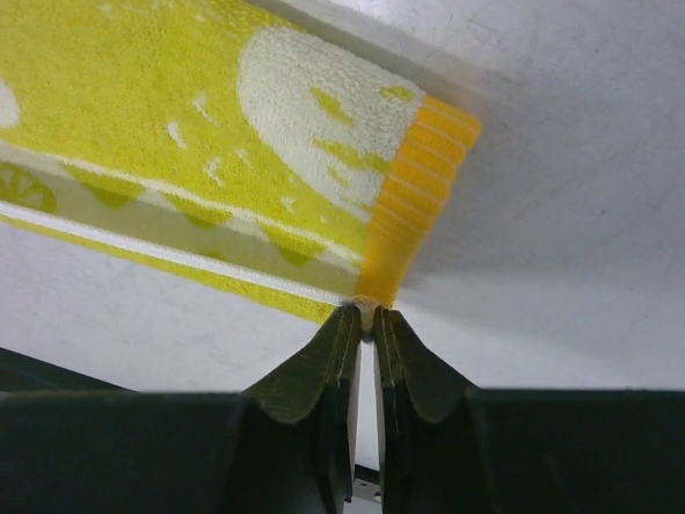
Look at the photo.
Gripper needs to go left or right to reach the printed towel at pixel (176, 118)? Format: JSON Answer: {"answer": "left"}
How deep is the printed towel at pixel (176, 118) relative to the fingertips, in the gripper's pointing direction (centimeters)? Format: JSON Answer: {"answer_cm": 2.5}
